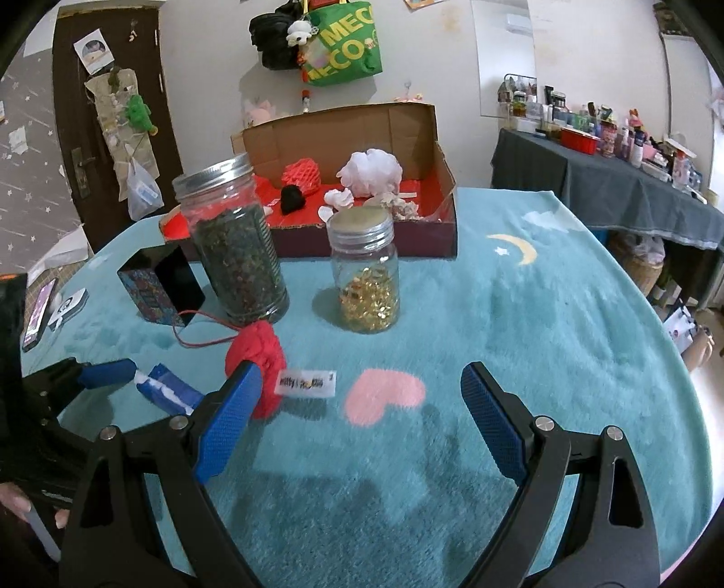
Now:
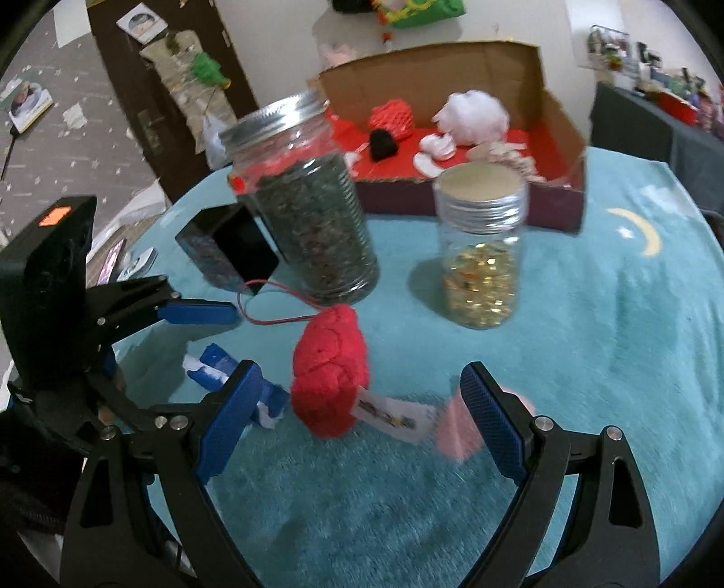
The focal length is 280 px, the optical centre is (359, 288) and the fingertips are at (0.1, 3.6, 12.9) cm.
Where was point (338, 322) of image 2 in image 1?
[260, 331]
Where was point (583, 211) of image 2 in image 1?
[458, 239]
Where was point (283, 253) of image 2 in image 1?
[213, 283]
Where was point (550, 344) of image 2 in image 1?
[431, 336]
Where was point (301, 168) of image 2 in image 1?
[231, 214]
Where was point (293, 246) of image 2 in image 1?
[223, 276]
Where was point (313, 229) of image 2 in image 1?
[238, 261]
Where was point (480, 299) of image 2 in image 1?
[368, 309]
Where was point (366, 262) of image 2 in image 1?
[278, 290]
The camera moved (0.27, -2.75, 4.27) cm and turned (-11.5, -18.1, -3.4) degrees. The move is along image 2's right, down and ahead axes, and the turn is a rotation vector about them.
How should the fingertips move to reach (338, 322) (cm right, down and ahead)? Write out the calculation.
In image 1: (260, 331)
Lens distortion: small
Without the rotation = (260, 331) rotated by (11.5, 18.1, 3.4) degrees = (352, 270)
Shift in y = 270 - 322 = -52 px
Pixels from centre = 270 - 288 = -18 px
Depth = (focal length × move down - pixels from centre × move ahead) / shift = (280 × (-2.75) - (-18) × 4.27) / (-52) = (-770 - (-76.86)) / (-52) = -693.14 / (-52) = 13.3 cm
Right of the camera = (x - centre x) × depth / focal length = (338 - 359) × 13.3 / 280 = -1.0 cm
Down from the camera = (y - centre y) × depth / focal length = (322 - 288) × 13.3 / 280 = 1.6 cm
Offset = (right, down, depth) - fingertips = (-1.0, 1.6, 13.3) - (0.1, 3.6, 12.9) = (-1.1, -2.0, 0.4) cm
Would the fingertips close on that exact spot? no
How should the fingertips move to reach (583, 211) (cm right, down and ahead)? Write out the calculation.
In image 1: (458, 239)
Lens distortion: too large to triangulate
Depth by eye ≈ 14.4 cm
Right of the camera ≈ 15.8 cm
Down from the camera ≈ -5.4 cm
Offset = (right, down, depth) - fingertips = (15.8, -5.4, 14.4) - (0.1, 3.6, 12.9) = (15.7, -9.0, 1.5) cm
Would the fingertips close on that exact spot? no
